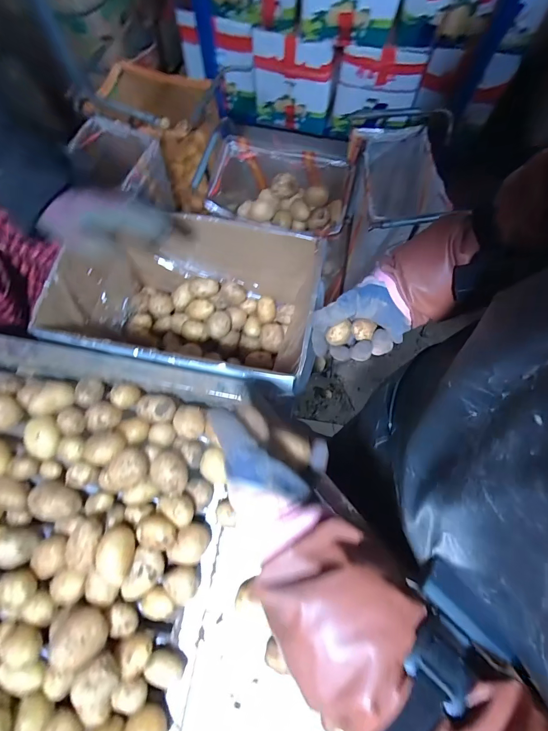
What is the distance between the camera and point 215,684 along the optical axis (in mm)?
420

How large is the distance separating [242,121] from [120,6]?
0.573m

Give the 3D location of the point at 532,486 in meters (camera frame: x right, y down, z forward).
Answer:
(0.120, 0.056, 0.164)

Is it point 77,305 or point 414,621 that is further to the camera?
point 77,305

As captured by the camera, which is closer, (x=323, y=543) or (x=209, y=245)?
(x=323, y=543)

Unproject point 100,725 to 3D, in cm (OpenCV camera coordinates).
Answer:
(-18.7, 38.8, 38.1)

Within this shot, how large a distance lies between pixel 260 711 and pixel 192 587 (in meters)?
0.168

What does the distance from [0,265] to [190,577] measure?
21.24 inches

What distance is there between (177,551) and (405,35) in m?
1.642

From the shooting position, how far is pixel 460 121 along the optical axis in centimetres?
142.6

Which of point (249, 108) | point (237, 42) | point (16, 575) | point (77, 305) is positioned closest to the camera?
point (16, 575)

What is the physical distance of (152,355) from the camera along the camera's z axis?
50.6 centimetres

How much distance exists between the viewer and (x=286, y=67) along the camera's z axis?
134.1 centimetres

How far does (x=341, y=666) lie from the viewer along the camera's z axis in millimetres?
210

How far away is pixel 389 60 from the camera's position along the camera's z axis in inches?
49.33

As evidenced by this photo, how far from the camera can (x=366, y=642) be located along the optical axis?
0.213 meters

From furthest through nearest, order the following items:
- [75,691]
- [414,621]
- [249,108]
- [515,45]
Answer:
[249,108], [515,45], [75,691], [414,621]

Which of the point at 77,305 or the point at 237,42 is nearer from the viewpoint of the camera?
the point at 77,305

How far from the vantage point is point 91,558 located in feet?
1.353

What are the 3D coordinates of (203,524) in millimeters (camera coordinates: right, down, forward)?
(-92, 206, 457)

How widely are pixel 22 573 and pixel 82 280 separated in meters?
0.453

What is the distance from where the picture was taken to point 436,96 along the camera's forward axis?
1335mm

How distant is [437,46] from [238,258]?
1204 mm
